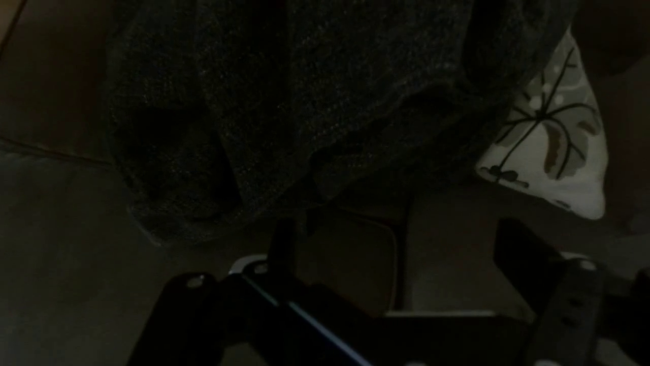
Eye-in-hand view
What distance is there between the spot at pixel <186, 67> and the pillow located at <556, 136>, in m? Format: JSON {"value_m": 0.293}
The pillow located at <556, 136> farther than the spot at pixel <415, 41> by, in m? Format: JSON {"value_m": 0.092}
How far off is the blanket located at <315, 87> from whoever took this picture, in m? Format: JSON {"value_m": 0.243}
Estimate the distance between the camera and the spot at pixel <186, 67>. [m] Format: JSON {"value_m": 0.294}
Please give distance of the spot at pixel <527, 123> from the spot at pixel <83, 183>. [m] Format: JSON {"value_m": 0.461}
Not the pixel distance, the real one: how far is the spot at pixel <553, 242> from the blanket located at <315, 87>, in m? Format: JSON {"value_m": 0.276}
